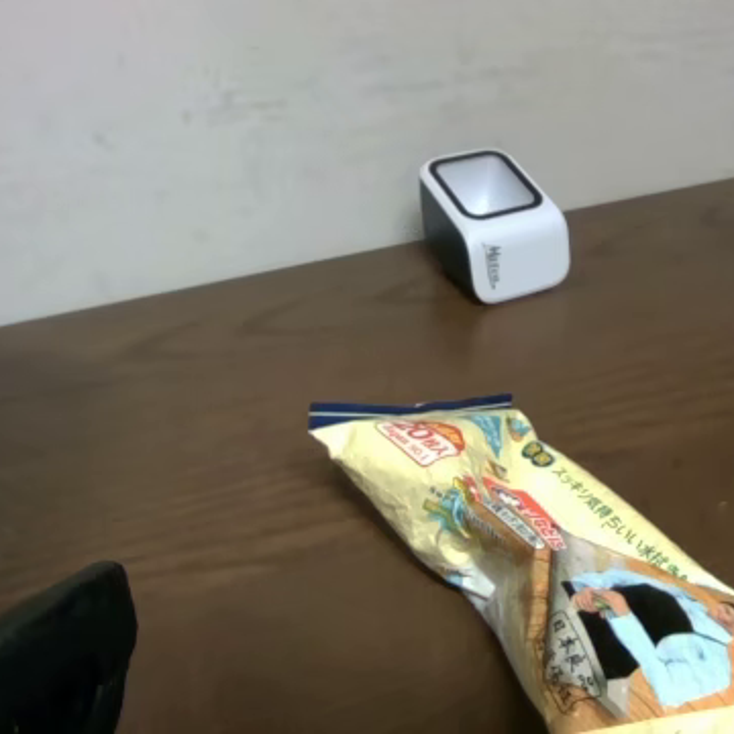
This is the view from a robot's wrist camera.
Question for the scene: gripper goes 11cm ahead in its facing direction — is the packet at column 626, row 631 still beyond it?
No

In tool terms, how much left/right and up/down until the tool tip points at the packet at column 626, row 631?
Right: 5.7cm; down: 9.0cm

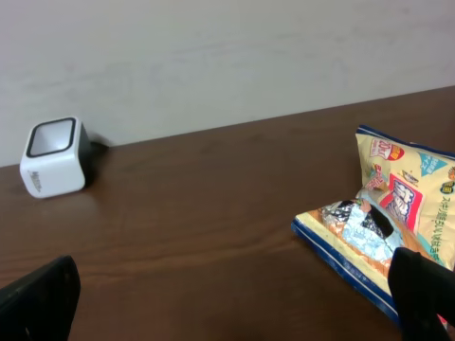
Question for the scene: gripper goes 8cm ahead in its facing direction — is the yellow chip bag at column 406, row 212 still beyond it?
Yes

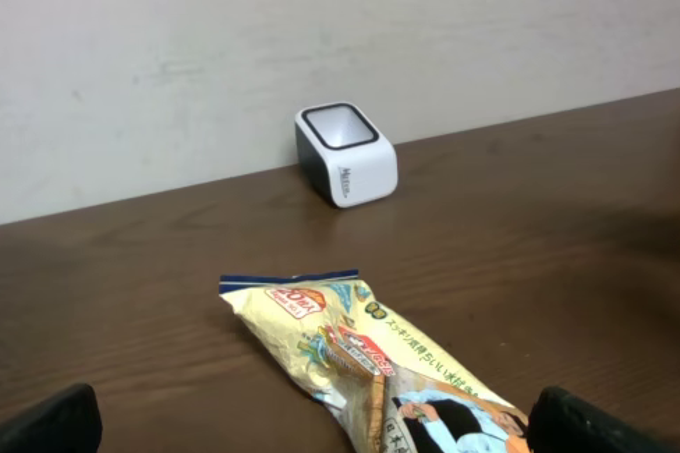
Question for the scene: gripper goes 20cm ahead in its facing direction — is the packet at column 436, row 431 still beyond it?
No

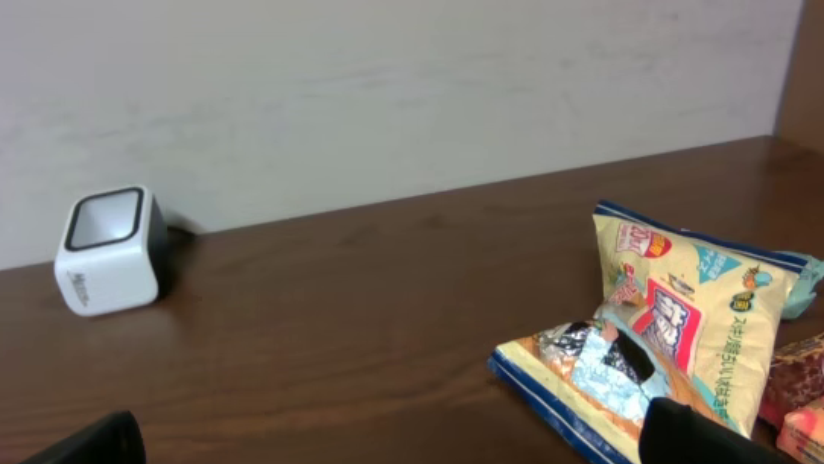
Question for the scene: gripper goes 10cm ahead in its facing direction — is the teal packet at column 817, row 268 still beyond it?
Yes

